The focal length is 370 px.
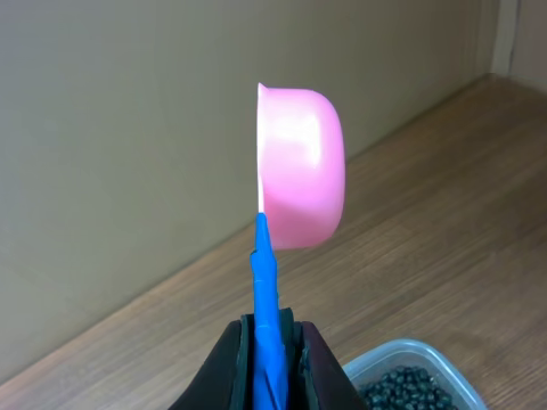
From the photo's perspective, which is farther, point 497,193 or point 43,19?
point 497,193

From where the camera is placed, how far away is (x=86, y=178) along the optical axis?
17.35 inches

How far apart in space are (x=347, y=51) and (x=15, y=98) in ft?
1.284

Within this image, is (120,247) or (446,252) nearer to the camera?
(446,252)

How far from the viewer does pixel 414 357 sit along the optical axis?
35.0 cm

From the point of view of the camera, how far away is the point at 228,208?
0.565 metres

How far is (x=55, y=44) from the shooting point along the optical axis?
0.349m

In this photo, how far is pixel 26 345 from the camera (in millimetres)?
552

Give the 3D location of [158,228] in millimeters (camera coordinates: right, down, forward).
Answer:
(-164, 34, 531)

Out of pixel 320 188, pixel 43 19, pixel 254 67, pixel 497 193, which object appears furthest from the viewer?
pixel 497 193

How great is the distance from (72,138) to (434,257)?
451 mm

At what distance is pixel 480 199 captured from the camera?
0.492 m

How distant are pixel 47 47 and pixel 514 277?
546mm

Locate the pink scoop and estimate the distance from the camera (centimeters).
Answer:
(300,165), 13.0 centimeters

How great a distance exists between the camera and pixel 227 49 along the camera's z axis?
1.388ft

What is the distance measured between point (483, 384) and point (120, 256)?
0.472 meters

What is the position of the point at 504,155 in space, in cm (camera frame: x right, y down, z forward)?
(32.9, -7.1, 52.3)

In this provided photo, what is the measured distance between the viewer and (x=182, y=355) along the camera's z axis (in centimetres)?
49.4
